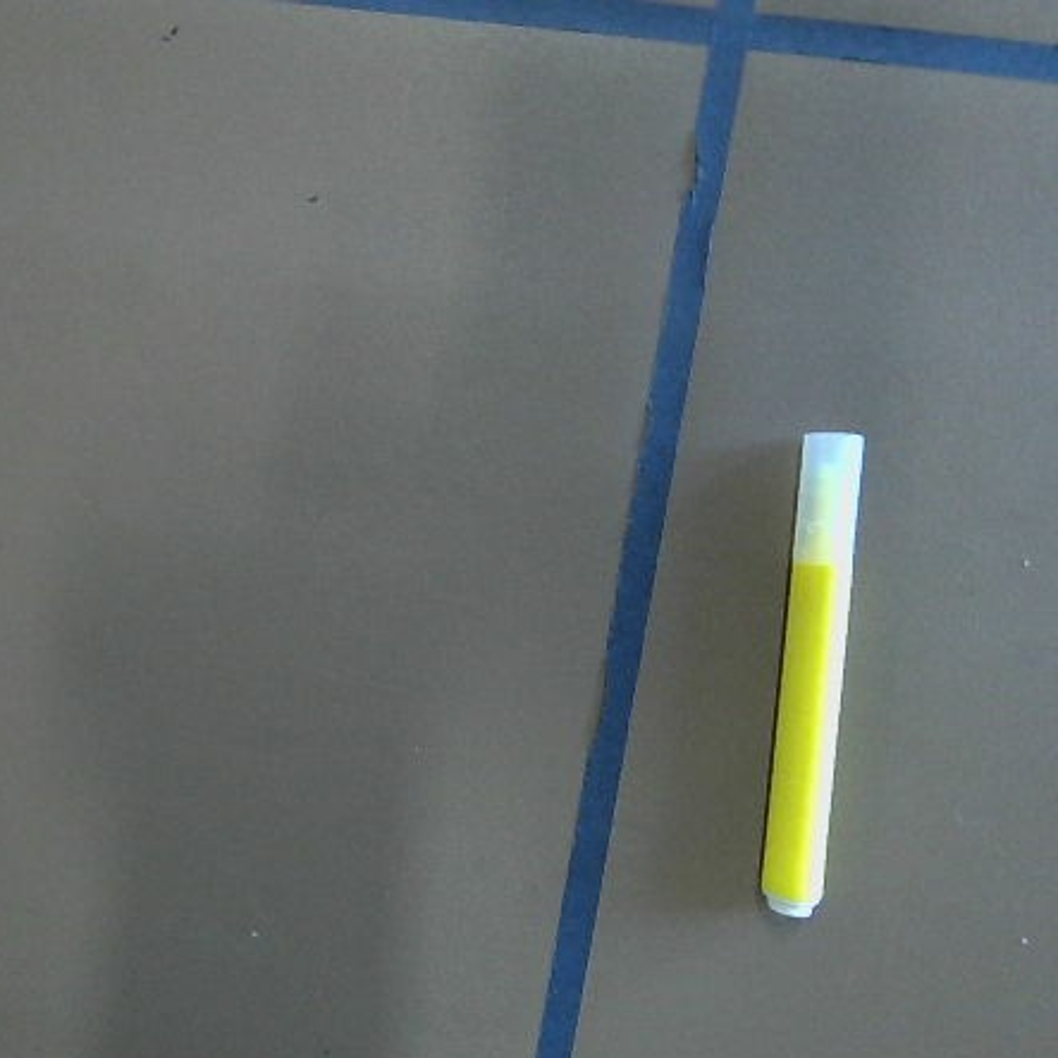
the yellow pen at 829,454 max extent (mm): 133
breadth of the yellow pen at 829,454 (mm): 16
